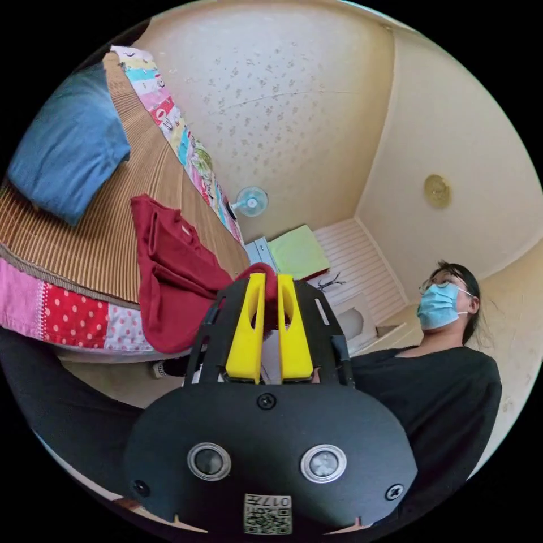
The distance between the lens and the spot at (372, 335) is 272.6 centimetres.
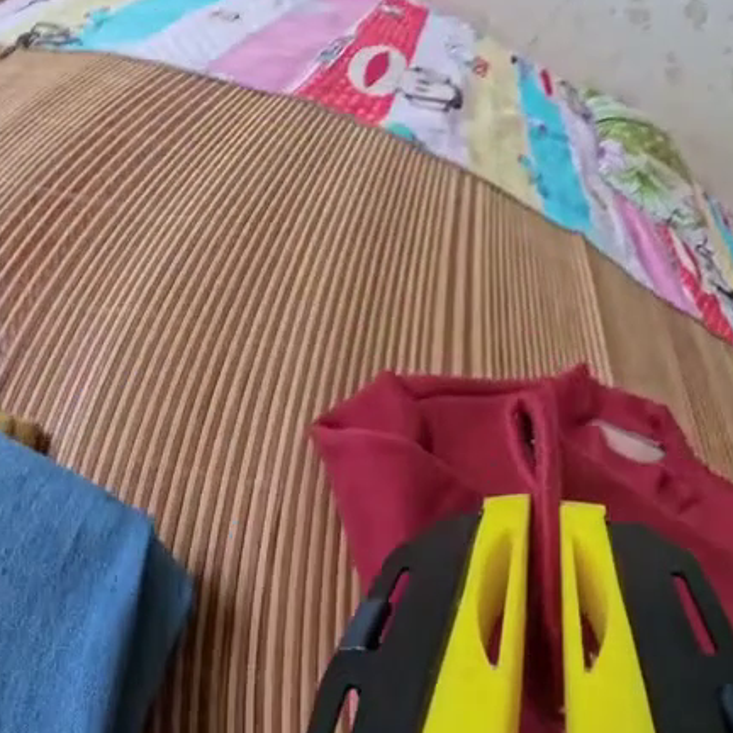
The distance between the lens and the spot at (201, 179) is 40.3 centimetres.
